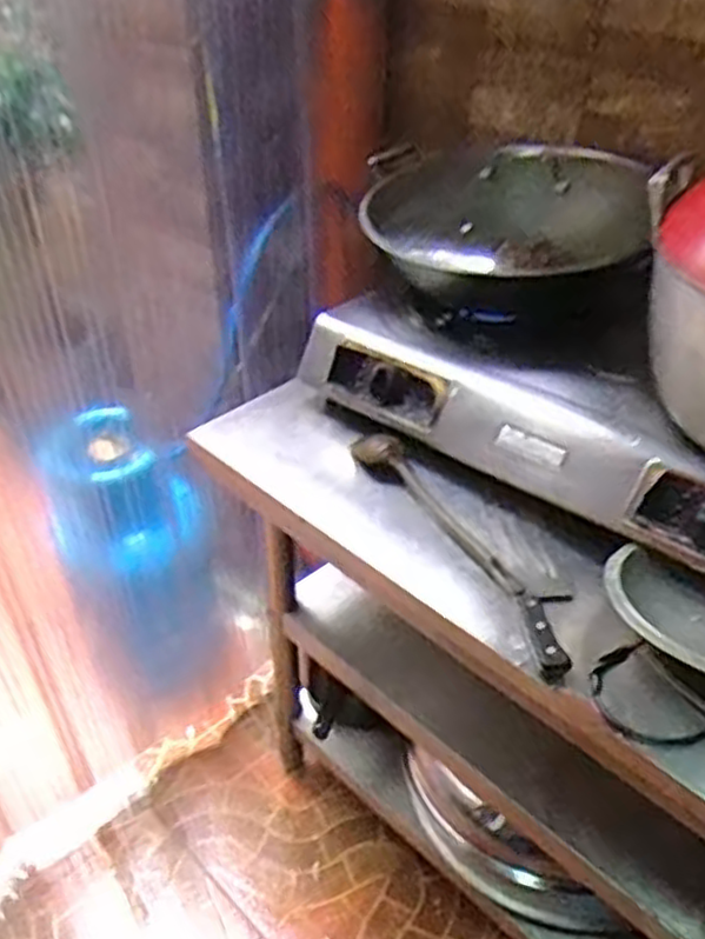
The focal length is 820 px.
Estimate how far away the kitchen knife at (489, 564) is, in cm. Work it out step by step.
Opposite edges: (403, 460), (564, 678)
Actual size parallel to the image plane ≈ 28.8 cm
Size in pixels = √((564 − 403)² + (678 − 460)²) = 271 px
Depth = focal length × actual size ÷ size in pixels = 820 × 28.8 ÷ 271 = 87.1 cm
